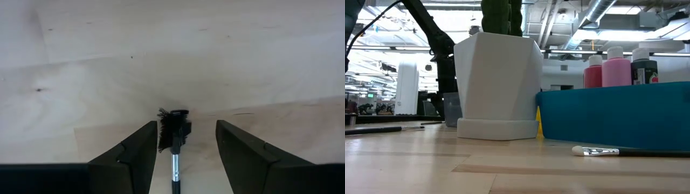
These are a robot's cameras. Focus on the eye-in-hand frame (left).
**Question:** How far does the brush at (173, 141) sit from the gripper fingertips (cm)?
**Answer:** about 1.5cm

